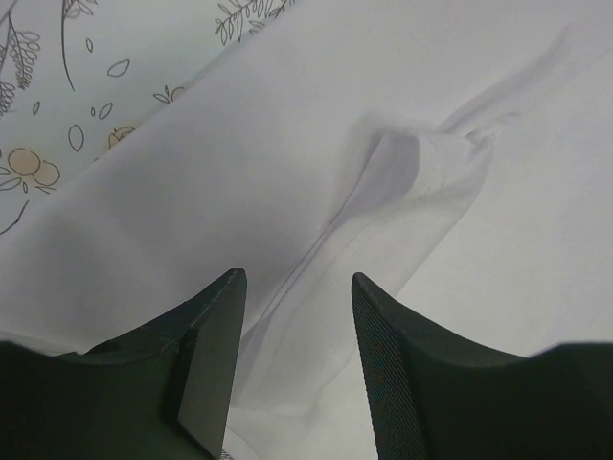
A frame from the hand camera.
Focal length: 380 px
State how much farther from the camera the surface at 527,338 is than the surface at 214,95. Report lengths in centimetres. A rough figure will do. Answer in JSON.
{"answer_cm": 10}
Give me the range from the camera to the surface at 328,172. Report lengths in centimetres. A rough figure will do. Answer in JSON.
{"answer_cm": 17}
the depth at the surface at 238,430 (centimetres)? A rough figure will do. Answer in JSON.
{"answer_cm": 22}
What distance separates the surface at 73,130 from the camera (centimetres)? A rough figure will do. Answer in JSON.
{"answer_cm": 14}
